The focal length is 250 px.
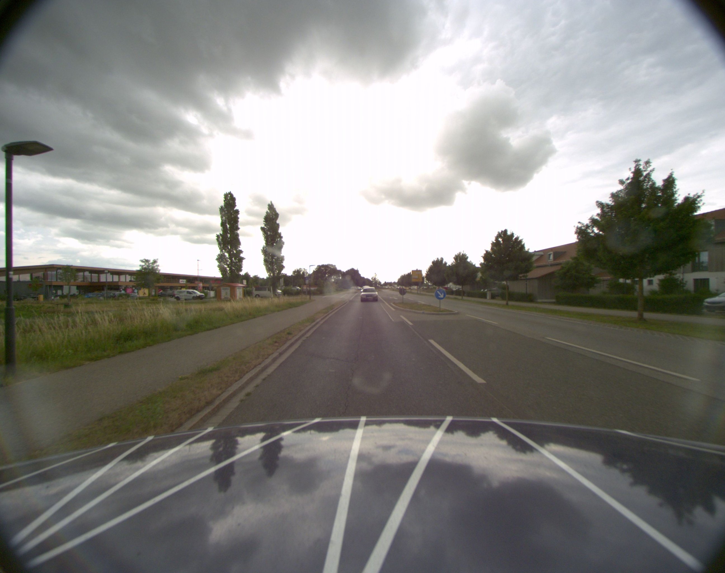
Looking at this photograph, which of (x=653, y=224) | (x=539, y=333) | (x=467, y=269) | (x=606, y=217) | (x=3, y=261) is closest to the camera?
(x=3, y=261)

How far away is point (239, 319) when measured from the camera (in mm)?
13158

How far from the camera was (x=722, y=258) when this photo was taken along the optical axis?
24.9 m

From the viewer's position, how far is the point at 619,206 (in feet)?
37.9

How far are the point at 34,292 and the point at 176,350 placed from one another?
288ft

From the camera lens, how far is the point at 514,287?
3460 cm

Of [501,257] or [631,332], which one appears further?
[501,257]

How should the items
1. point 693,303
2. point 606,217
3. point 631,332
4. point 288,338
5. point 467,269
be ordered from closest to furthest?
1. point 288,338
2. point 631,332
3. point 606,217
4. point 693,303
5. point 467,269

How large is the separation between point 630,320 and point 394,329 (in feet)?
44.9

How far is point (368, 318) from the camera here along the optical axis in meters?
13.0

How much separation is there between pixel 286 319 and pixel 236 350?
21.0 feet

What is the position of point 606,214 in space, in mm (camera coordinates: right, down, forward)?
(11649, -3567, 12214)

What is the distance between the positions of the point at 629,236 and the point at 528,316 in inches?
205

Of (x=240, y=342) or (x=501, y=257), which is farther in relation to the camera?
(x=501, y=257)

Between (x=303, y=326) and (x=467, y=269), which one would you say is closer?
(x=303, y=326)

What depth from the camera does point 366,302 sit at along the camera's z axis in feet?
80.9

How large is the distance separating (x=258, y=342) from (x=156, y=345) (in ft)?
9.84

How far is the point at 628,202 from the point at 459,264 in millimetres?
23282

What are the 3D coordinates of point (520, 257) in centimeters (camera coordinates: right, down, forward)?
(1380, -282, 2238)

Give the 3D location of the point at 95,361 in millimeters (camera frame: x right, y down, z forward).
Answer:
(-6173, 1647, 5862)

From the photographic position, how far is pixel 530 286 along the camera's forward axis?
3117 centimetres

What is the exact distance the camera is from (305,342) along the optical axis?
25.7ft

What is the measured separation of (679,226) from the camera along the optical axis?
417 inches
